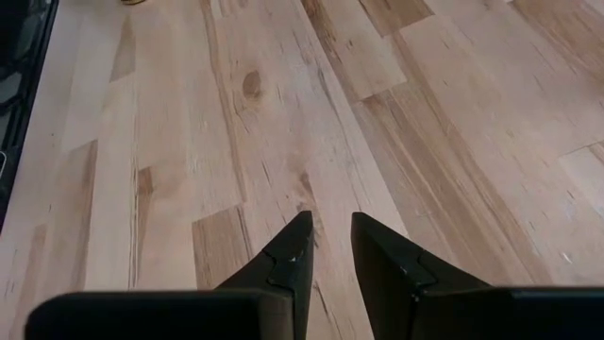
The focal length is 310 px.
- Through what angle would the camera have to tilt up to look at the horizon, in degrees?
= 59
